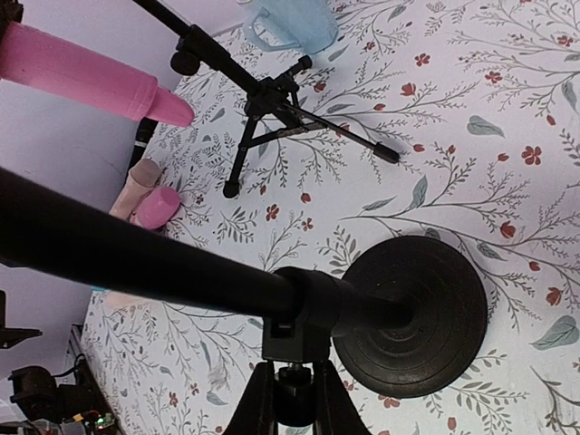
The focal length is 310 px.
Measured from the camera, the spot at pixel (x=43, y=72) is 4.7 inches away.
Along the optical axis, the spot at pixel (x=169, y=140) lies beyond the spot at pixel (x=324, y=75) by 7.0 inches.
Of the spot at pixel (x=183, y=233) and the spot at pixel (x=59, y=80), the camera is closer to the spot at pixel (x=59, y=80).
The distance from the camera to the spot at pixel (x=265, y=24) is 11.4 inches.
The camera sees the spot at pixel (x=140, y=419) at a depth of 12.8 inches.
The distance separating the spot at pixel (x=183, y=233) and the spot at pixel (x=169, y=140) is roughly 8.2 inches.
